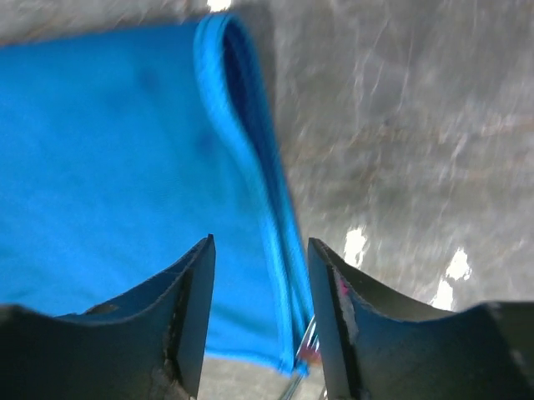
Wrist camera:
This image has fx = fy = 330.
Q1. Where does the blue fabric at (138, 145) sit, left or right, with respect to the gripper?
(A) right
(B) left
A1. (B)

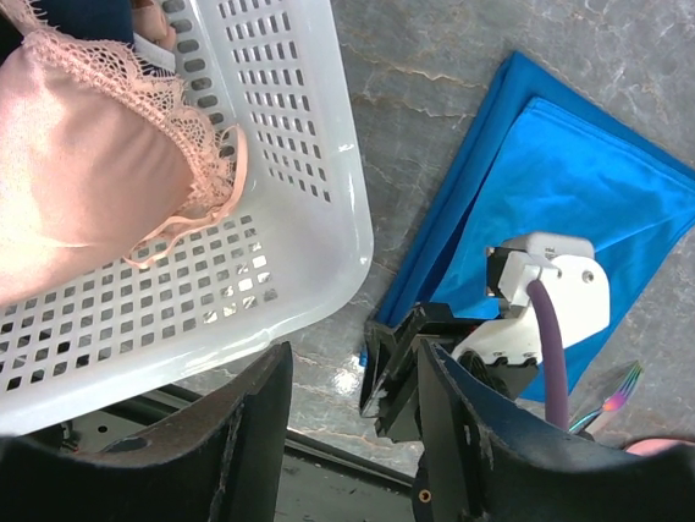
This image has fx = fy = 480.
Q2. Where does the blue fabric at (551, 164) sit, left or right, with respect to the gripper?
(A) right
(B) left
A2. (A)

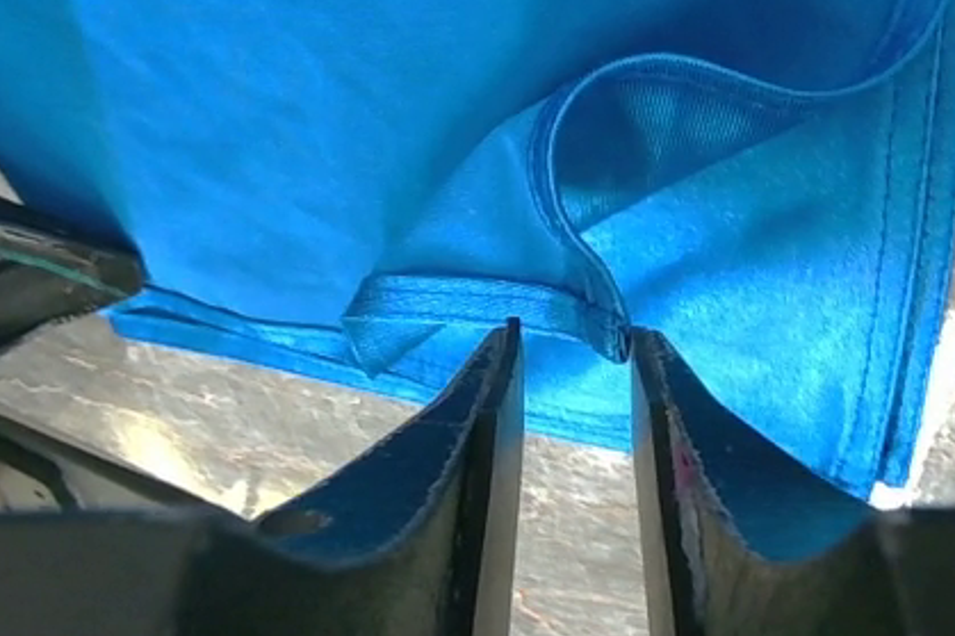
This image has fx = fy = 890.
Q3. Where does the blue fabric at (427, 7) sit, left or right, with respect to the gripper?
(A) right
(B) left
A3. (B)

